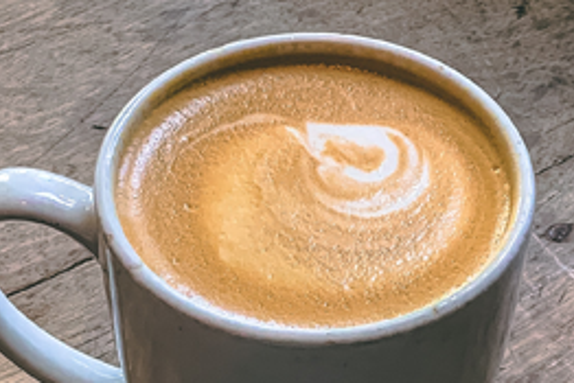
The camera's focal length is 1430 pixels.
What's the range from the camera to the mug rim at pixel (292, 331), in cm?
26.1 centimeters
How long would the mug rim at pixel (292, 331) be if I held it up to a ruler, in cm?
8.5 centimeters
